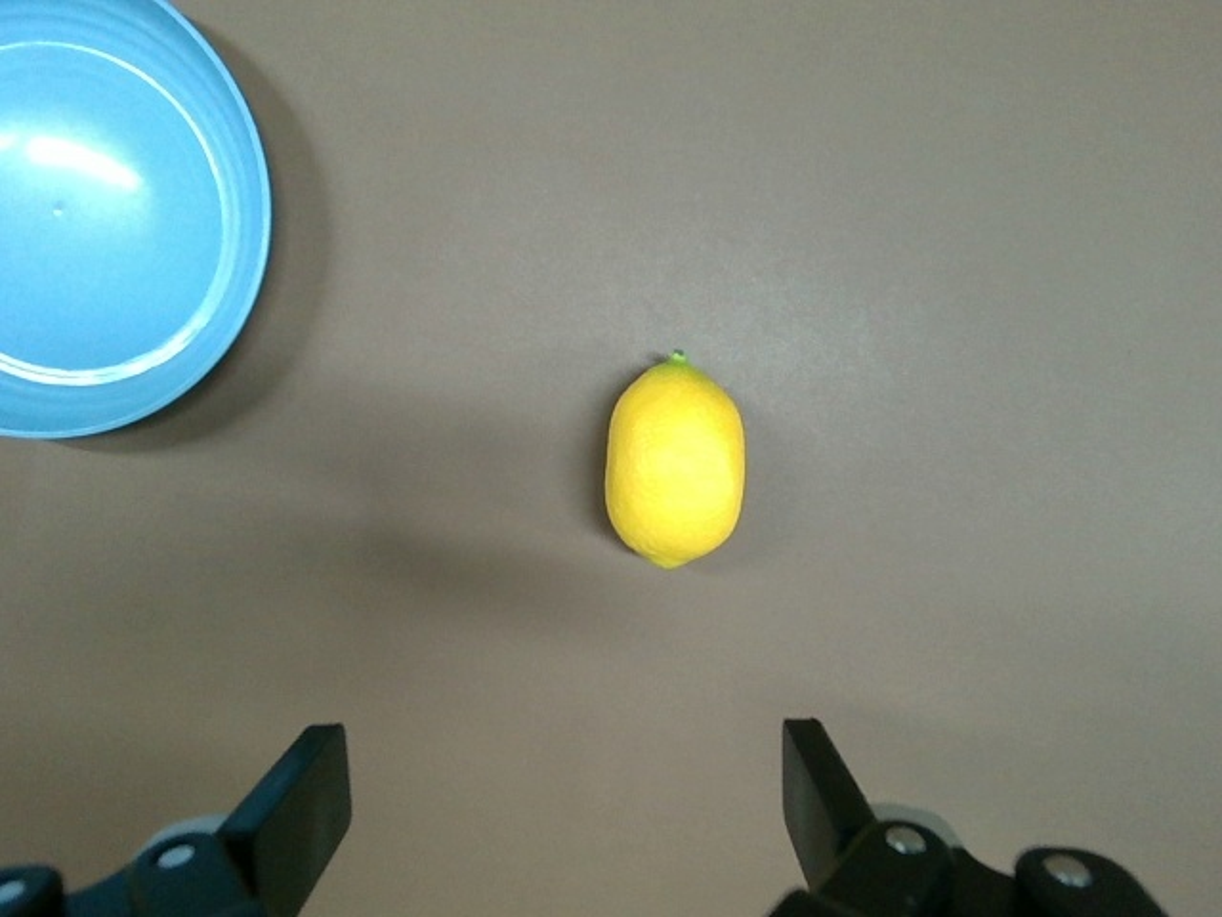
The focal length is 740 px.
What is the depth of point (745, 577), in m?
0.362
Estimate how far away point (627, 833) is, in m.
0.374
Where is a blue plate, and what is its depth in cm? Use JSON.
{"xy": [134, 167], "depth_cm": 31.9}
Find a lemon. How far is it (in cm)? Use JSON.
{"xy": [676, 444], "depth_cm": 29.4}
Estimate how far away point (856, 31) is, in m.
0.335
